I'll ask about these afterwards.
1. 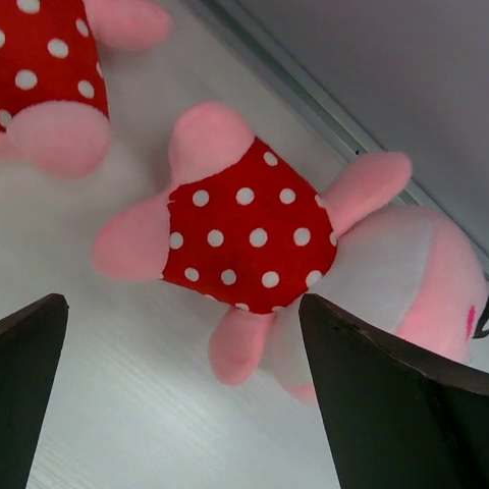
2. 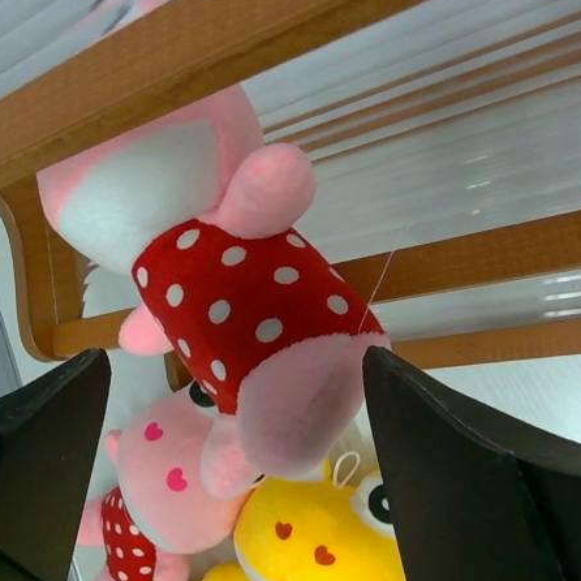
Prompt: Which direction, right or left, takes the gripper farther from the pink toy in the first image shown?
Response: Left.

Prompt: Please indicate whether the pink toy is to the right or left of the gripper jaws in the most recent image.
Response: Left.

